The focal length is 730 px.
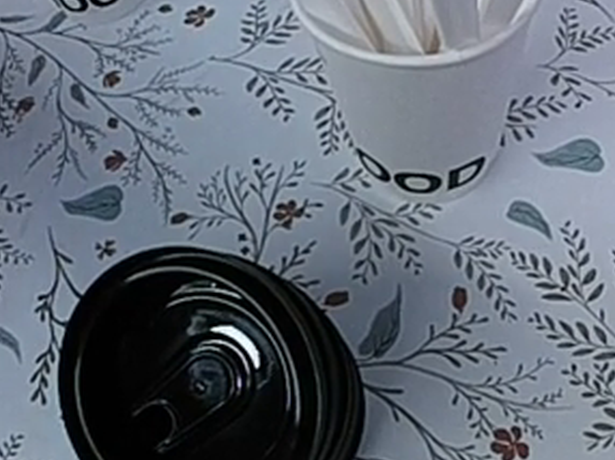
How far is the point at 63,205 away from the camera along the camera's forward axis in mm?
349

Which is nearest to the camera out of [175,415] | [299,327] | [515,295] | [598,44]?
[299,327]

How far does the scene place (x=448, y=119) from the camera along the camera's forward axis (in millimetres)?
250

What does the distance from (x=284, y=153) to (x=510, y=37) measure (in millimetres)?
145

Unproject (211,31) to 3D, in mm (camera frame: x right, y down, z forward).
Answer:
(-53, -108, 388)

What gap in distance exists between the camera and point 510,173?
0.317 metres

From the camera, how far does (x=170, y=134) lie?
14.10 inches

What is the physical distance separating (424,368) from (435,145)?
87mm

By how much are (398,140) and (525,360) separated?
3.91 inches

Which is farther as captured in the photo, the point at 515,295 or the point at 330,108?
the point at 330,108

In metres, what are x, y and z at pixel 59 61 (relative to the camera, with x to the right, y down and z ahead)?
(-0.144, -0.096, 0.399)

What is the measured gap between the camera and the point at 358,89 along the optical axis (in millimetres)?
244

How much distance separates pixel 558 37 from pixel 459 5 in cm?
20.1

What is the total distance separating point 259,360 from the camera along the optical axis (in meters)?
0.221

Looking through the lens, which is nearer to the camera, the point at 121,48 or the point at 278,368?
the point at 278,368

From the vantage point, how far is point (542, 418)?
26.4cm

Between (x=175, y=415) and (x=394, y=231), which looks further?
(x=394, y=231)

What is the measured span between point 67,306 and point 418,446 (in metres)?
0.167

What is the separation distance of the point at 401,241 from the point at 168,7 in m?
0.202

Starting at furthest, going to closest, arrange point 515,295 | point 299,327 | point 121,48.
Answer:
point 121,48
point 515,295
point 299,327

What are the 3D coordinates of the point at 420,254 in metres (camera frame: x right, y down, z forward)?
(0.047, 0.010, 0.305)

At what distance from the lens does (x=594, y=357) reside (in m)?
0.271

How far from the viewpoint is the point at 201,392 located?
0.229m
